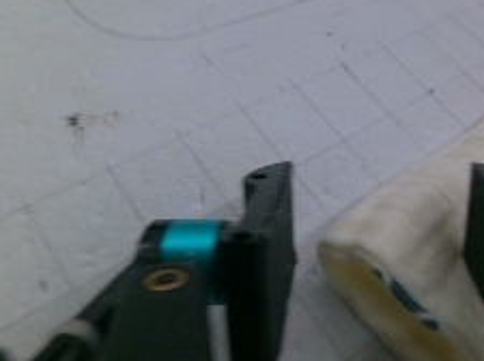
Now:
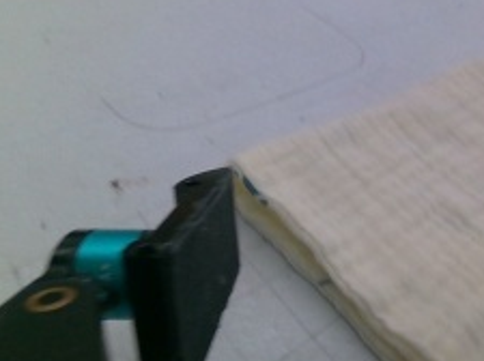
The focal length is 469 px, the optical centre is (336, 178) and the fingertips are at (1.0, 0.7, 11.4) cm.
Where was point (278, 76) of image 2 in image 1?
out of view
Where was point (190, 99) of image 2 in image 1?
out of view
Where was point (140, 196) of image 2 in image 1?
[110, 141]
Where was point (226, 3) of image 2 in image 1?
out of view
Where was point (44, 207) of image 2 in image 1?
out of view
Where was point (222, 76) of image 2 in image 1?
out of view
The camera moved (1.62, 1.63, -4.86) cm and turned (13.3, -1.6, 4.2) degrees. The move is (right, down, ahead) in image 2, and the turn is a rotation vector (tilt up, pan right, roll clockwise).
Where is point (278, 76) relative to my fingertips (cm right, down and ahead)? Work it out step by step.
Same point in image 1: out of view, so can't triangulate
Depth by eye: about 24.2 cm
Right of the camera = (x - centre x) * depth / focal length = (278 - 336) * 24.2 / 469 = -3.0 cm
Down from the camera = (y - centre y) * depth / focal length = (76 - 178) * 24.2 / 469 = -5.3 cm
From the fingertips = (right, down, depth) - fingertips = (-3.0, -5.3, 24.2) - (1.0, 0.7, 11.4) = (-4.0, -6.0, 12.8) cm
Between the fingers? no
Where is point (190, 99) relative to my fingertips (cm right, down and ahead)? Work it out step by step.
Same point in image 1: out of view, so can't triangulate
Depth by eye: about 21.6 cm
Right of the camera = (x - centre x) * depth / focal length = (190 - 336) * 21.6 / 469 = -6.7 cm
Down from the camera = (y - centre y) * depth / focal length = (99 - 178) * 21.6 / 469 = -3.6 cm
From the fingertips = (right, down, depth) - fingertips = (-6.7, -3.6, 21.6) - (1.0, 0.7, 11.4) = (-7.7, -4.3, 10.2) cm
Between the fingers? no
